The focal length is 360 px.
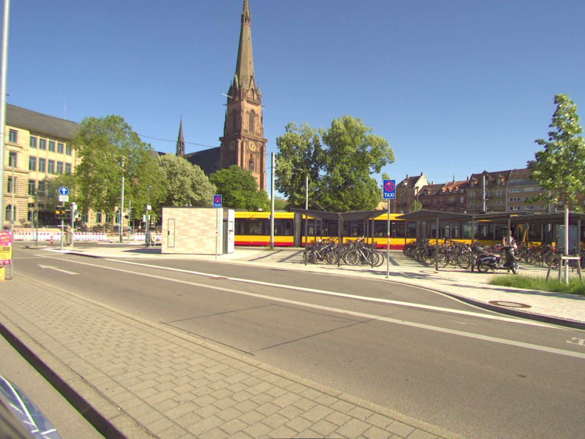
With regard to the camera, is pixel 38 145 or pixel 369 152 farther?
pixel 38 145

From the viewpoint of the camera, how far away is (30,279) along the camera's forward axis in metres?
11.0

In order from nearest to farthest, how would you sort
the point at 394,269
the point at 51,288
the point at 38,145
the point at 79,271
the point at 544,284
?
the point at 51,288 < the point at 544,284 < the point at 79,271 < the point at 394,269 < the point at 38,145

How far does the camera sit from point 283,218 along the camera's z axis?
1308 inches

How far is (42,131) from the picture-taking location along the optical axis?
73.1 meters

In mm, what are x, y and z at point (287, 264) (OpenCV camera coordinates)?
(-209, 2079, 17358)

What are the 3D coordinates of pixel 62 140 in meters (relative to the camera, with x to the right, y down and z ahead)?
(-46.58, -15.64, 76.24)

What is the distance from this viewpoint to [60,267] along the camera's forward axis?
15.3 meters

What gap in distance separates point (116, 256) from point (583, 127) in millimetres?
23004

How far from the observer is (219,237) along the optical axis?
72.1ft

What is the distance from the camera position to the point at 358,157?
210ft

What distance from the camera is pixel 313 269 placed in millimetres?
14588

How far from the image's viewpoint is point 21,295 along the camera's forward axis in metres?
7.56

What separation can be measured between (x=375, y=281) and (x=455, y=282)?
9.20ft

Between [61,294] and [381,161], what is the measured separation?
187ft

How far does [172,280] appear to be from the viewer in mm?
11608

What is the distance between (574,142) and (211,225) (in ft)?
58.4

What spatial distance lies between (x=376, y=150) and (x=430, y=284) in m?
49.6

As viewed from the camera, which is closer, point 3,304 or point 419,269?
point 3,304

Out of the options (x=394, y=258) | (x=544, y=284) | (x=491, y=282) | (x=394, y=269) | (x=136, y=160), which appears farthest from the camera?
(x=136, y=160)

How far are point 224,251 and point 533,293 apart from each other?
1765cm

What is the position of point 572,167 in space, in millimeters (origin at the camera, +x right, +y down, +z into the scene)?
(8301, -1511, 10472)

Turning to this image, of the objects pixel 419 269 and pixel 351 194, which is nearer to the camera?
pixel 419 269
